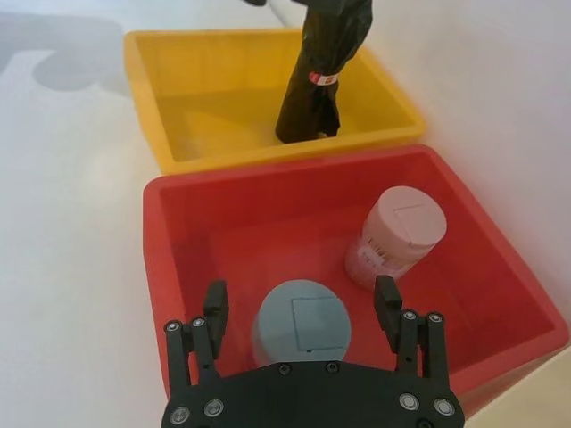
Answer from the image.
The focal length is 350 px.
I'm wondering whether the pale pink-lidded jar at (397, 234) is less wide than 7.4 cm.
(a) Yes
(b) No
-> (a) Yes
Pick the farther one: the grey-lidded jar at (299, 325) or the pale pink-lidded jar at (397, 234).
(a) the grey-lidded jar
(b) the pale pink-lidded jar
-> (b) the pale pink-lidded jar
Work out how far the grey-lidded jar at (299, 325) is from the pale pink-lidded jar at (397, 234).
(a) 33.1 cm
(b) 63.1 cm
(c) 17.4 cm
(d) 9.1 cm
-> (d) 9.1 cm
